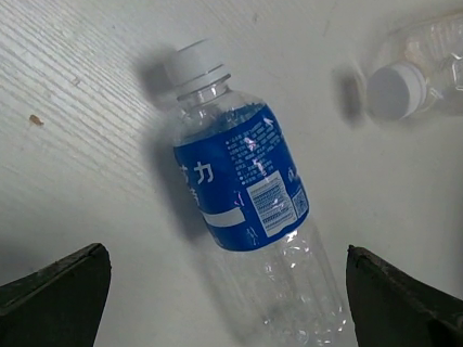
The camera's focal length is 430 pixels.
Nudging the white cap seen at [397, 88] sideways with fingers on its right side in the camera's view: toward the gripper or away from the gripper? toward the gripper
Counting items across the picture from one side, which side, left or right, should you count from for the bottle seen at [233, 158] to be counted before the white cap seen at [397, 88]? left
